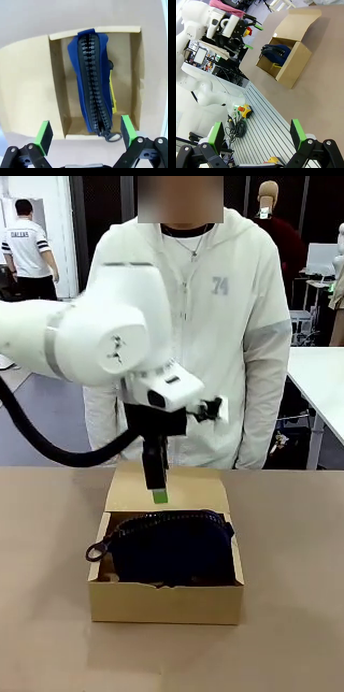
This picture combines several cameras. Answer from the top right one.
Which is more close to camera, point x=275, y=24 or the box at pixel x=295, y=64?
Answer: the box at pixel x=295, y=64
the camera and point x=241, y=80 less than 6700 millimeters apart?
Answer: yes
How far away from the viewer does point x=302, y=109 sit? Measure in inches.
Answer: 17.4 inches
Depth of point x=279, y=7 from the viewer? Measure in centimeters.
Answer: 257.8 centimeters
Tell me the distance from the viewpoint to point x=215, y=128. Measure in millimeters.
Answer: 116 millimeters
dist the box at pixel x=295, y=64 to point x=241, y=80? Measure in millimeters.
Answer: 2913 millimeters
